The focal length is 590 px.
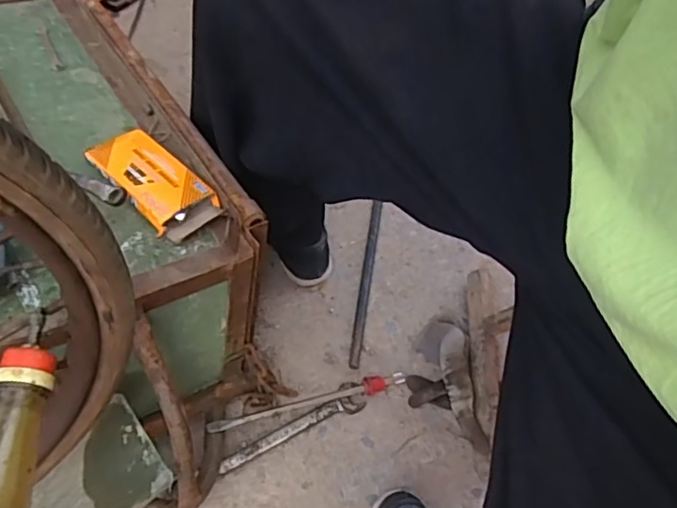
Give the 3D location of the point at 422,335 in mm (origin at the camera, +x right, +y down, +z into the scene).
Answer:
(122, 120, 859)

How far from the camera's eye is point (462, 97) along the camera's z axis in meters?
0.482

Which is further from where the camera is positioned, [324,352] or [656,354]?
[324,352]

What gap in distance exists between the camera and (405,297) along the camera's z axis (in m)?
0.908

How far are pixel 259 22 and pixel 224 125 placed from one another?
0.434 ft

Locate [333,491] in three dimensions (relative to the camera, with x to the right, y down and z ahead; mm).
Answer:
(-6, 303, 746)

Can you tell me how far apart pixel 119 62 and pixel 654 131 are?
2.248 ft

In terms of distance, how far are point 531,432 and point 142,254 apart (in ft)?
1.327

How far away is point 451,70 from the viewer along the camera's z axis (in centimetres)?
48.9

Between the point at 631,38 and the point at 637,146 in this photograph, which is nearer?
the point at 631,38

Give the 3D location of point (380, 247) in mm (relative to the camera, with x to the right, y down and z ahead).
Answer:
(69, -11, 961)

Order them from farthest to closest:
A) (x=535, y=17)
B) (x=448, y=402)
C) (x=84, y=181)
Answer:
(x=448, y=402)
(x=84, y=181)
(x=535, y=17)

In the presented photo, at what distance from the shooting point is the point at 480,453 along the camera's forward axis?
0.763 metres

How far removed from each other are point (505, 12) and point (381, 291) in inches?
19.36

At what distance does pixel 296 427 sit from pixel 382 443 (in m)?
0.117

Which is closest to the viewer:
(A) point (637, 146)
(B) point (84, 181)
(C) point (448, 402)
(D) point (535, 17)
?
(A) point (637, 146)

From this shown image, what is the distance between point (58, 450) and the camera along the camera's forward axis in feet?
1.641

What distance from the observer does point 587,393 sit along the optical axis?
1.354 ft

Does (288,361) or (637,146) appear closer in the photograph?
(637,146)

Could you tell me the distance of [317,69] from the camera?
521mm

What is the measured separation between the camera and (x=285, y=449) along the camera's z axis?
30.55 inches

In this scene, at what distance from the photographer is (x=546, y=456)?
39.6 centimetres

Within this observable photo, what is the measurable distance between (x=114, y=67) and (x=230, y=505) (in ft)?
1.941
